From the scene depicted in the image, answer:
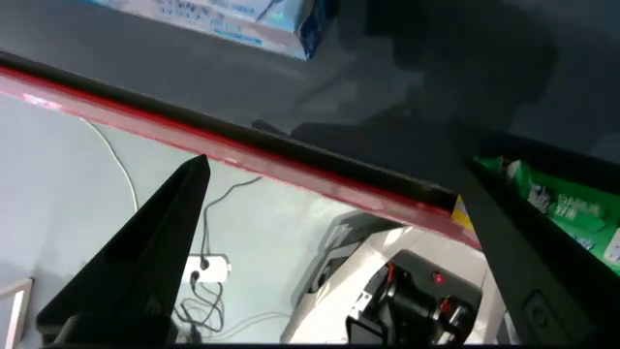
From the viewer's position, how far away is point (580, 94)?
0.15 metres

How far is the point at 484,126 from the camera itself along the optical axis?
0.516 feet

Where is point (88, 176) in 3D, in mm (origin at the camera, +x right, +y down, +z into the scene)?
(-891, -15, 1267)

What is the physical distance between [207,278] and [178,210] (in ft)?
4.11

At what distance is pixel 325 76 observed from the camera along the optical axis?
163 millimetres

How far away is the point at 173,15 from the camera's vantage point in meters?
0.15

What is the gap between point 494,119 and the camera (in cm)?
15.6

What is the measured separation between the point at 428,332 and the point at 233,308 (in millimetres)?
748

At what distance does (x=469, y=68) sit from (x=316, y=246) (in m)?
1.05

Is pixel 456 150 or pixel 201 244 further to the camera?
pixel 201 244

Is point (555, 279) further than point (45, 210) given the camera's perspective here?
No

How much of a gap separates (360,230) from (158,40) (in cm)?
93.4

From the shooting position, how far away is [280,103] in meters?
0.17

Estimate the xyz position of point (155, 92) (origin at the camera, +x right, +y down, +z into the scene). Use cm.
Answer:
(-8.5, -4.8, 17.4)

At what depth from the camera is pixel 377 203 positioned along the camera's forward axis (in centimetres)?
17.5

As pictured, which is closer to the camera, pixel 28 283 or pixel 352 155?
pixel 352 155

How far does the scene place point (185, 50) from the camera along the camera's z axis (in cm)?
16.9
